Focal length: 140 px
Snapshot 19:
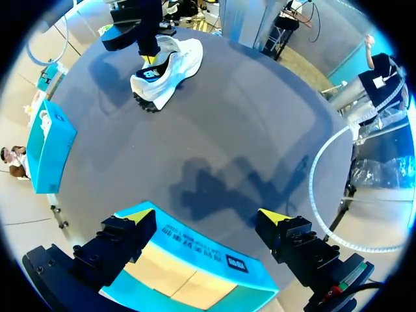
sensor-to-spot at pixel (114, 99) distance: 0.360 m
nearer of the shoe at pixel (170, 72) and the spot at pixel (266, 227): the spot at pixel (266, 227)
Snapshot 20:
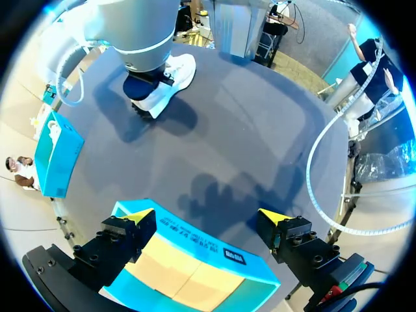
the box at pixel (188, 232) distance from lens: 0.274 m
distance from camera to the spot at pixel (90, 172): 0.376 m
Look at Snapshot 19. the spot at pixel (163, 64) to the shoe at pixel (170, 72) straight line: 0.061 m
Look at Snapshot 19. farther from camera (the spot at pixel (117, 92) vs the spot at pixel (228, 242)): the spot at pixel (117, 92)
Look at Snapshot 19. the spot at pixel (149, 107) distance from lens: 0.333 m
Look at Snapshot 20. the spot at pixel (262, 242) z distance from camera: 0.308 m
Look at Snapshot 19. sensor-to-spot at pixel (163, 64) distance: 0.301 m
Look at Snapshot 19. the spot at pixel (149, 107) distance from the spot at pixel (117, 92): 0.181 m
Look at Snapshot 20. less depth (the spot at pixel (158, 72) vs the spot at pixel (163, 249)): the spot at pixel (158, 72)
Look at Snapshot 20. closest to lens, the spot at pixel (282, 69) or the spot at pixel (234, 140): the spot at pixel (234, 140)
